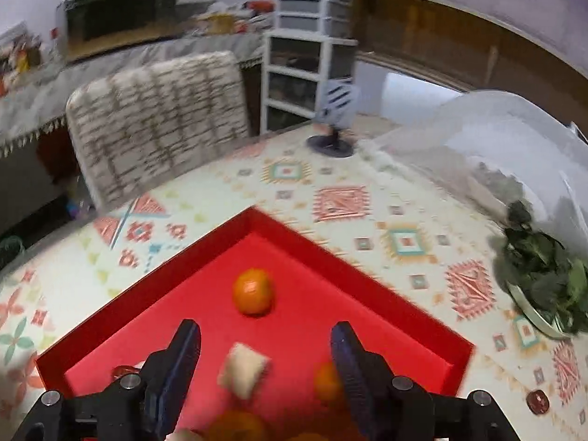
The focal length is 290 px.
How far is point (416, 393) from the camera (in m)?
0.066
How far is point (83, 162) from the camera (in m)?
0.429
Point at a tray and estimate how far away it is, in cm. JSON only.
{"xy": [321, 290], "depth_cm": 24.1}
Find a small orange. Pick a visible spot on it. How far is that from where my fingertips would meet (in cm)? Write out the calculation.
Where the fingertips would meet: pixel (266, 330), depth ~ 12.9 cm
Small orange: pixel (251, 288), depth ~ 20.6 cm
Forward = object depth - fingertip depth = 20.6 - 12.9 = 7.7 cm
Right of the fingertips ~ -1.0 cm
Down from the fingertips ~ -1.0 cm
Distance = sqrt(forward**2 + right**2 + down**2) = sqrt(7.7**2 + (-1.0)**2 + (-1.0)**2) = 7.8 cm
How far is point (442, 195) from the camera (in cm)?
36.4
